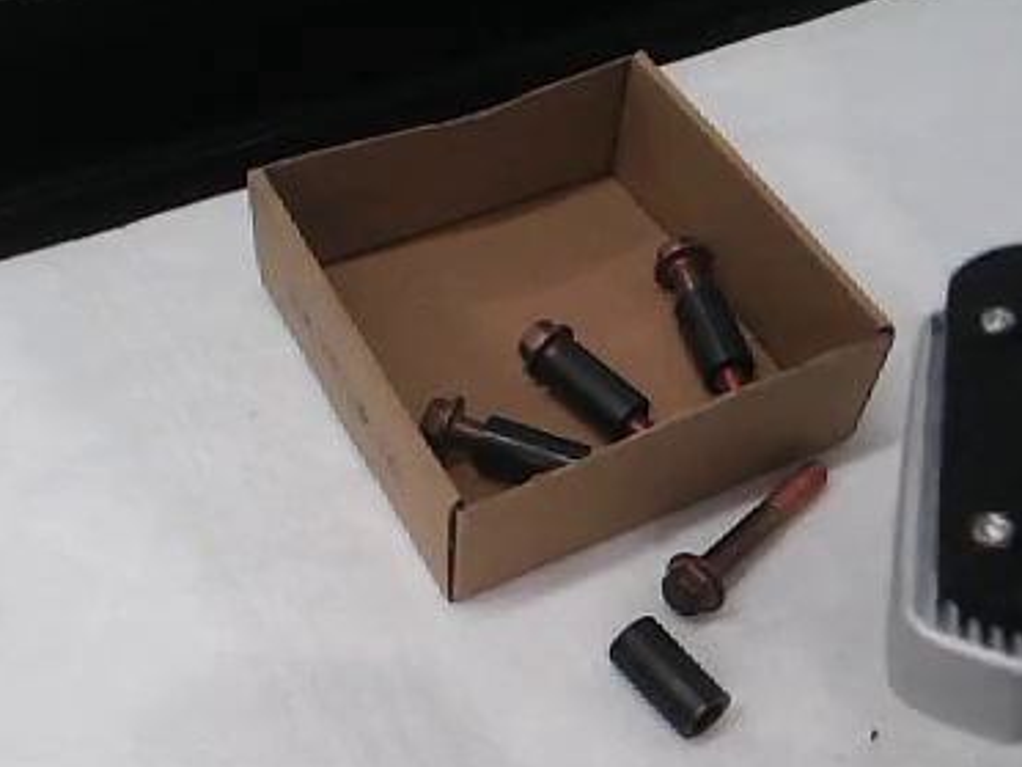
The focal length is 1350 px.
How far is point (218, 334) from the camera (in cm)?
46.5
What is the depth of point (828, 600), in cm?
41.1
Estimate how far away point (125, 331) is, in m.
0.46
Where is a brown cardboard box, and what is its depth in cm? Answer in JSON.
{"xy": [413, 246], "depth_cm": 48.7}
